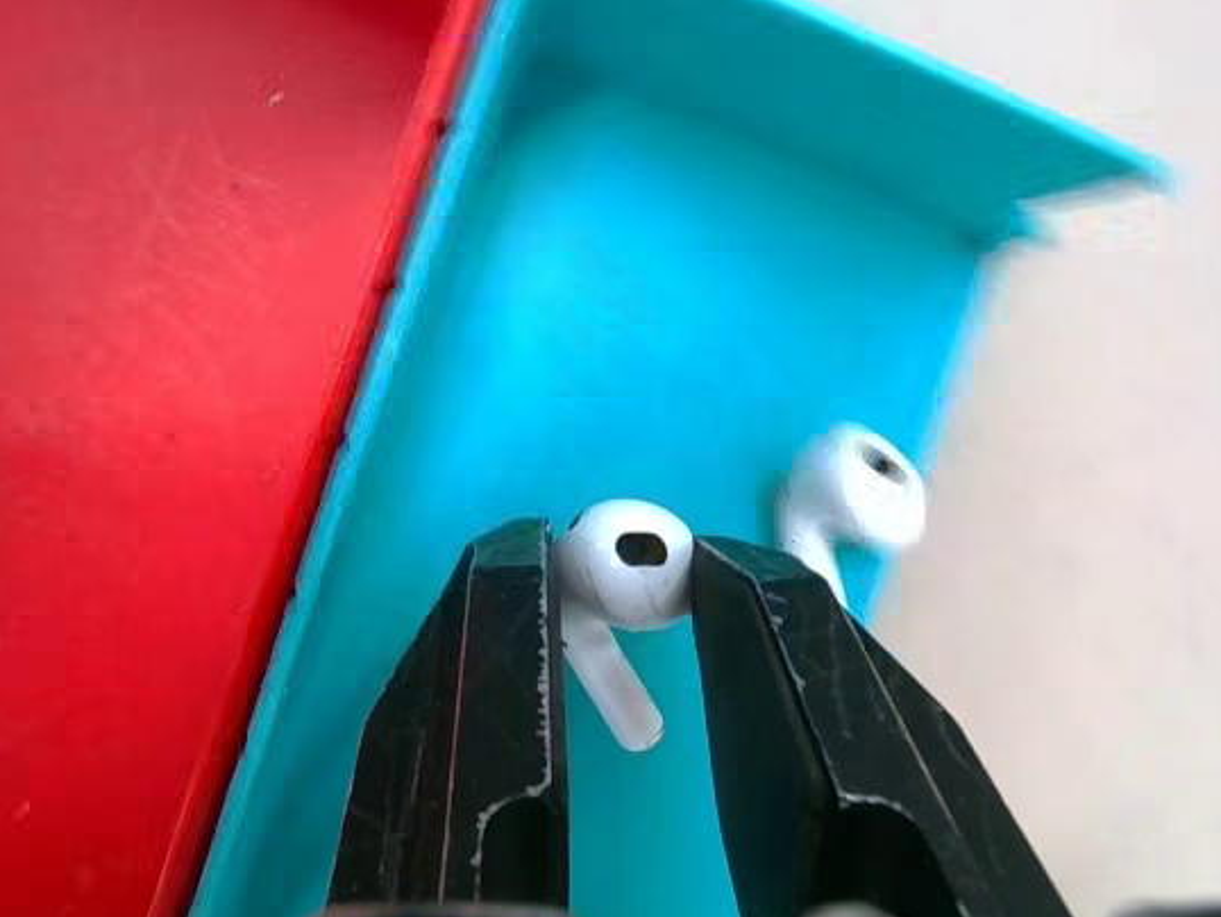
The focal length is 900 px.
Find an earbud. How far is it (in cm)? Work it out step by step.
Pixel: (854, 493)
Edge pixels: (799, 458), (892, 551)
Apparent size = √((892 − 799)² + (551 − 458)²) = 132 px
Physical size ≈ 1.7 cm
Depth = focal length × physical size / apparent size = 900 × 1.7 / 132 = 11.6 cm
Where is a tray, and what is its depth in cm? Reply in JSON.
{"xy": [718, 212], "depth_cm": 12.7}
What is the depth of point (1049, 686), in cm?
13.6
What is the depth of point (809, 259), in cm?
12.9
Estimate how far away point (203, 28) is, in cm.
11.9
